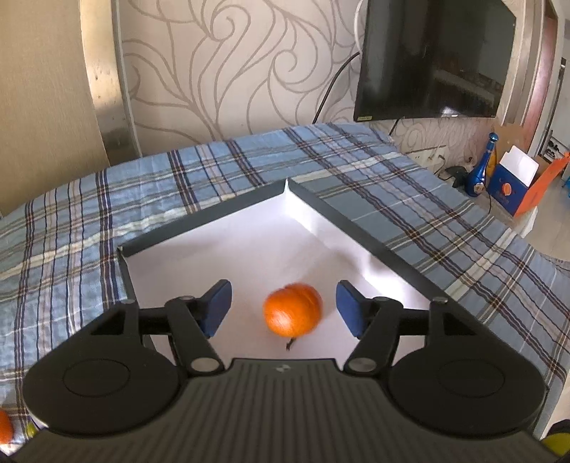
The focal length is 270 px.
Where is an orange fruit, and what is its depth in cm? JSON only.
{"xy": [293, 310], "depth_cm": 15.9}
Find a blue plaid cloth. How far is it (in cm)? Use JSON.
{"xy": [392, 185], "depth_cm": 33.3}
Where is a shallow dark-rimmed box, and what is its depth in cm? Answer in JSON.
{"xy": [200, 221], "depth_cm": 22.4}
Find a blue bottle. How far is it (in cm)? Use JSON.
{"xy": [481, 171], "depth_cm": 92.7}
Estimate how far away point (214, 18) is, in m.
0.357
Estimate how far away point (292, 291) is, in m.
0.172
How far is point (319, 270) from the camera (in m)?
0.223
